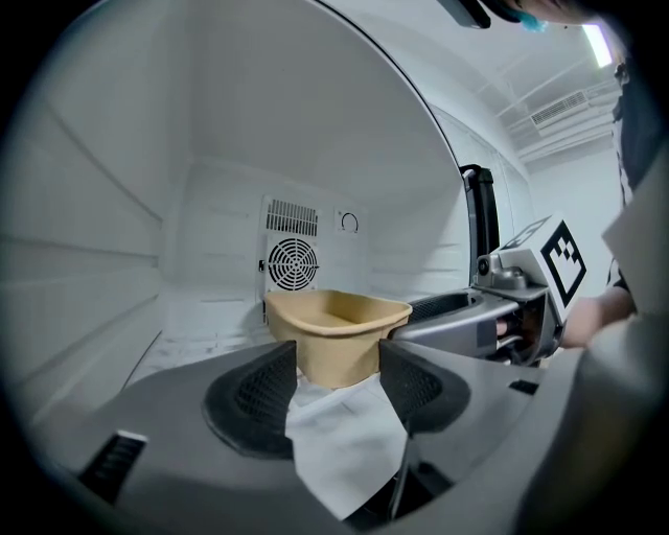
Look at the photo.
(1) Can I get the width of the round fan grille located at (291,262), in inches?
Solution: Approx. 3.1 inches.
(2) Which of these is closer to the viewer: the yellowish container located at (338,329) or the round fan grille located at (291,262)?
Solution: The yellowish container.
